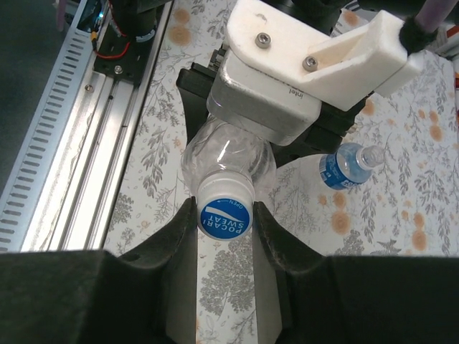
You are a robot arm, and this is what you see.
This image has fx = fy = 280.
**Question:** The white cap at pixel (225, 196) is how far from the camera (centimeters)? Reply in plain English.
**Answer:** In camera coordinates, the white cap at pixel (225, 196) has a depth of 13.6 centimeters.

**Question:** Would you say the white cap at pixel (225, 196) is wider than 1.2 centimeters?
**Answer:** Yes.

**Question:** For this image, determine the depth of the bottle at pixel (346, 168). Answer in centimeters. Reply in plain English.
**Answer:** Along the camera's viewing axis, the bottle at pixel (346, 168) is 39.2 centimeters out.

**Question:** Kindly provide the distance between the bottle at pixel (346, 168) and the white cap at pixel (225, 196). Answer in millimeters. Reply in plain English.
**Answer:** The segment joining the bottle at pixel (346, 168) and the white cap at pixel (225, 196) has a length of 305 millimeters.

